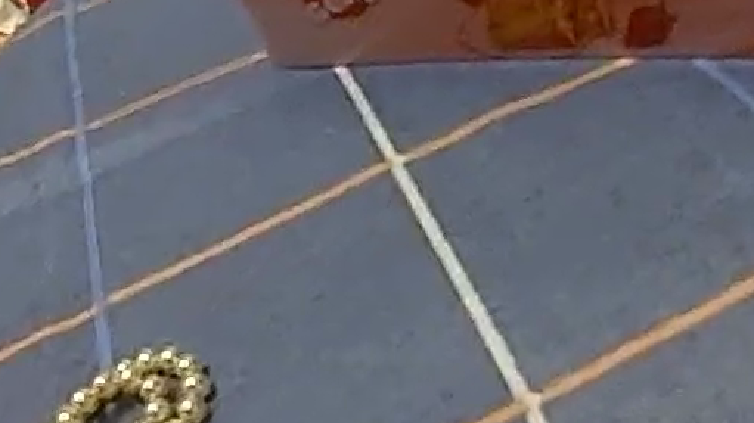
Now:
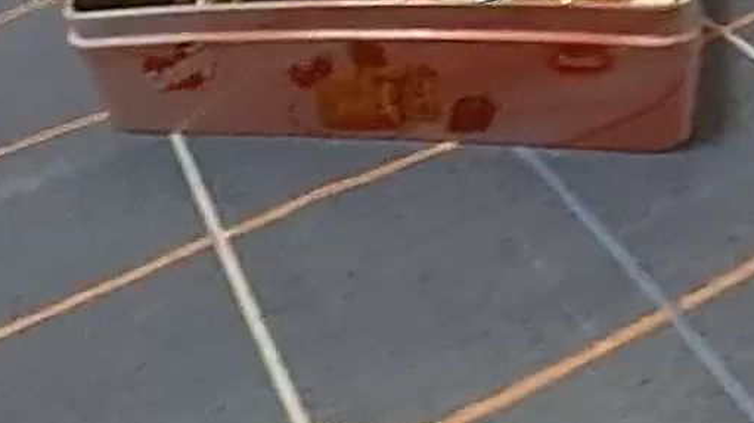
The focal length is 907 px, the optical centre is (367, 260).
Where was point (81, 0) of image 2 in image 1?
out of view
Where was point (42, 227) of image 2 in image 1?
[204, 167]
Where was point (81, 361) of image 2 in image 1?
[254, 295]
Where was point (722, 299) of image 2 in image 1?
out of view
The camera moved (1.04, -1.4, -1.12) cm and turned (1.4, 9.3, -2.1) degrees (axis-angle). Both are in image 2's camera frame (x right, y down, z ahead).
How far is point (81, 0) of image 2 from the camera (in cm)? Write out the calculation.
In image 1: out of view, so can't triangulate
Depth ≈ 28.4 cm
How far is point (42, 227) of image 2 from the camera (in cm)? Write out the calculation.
In image 1: (204, 167)
Lens distortion: too large to triangulate
Depth ≈ 27.3 cm
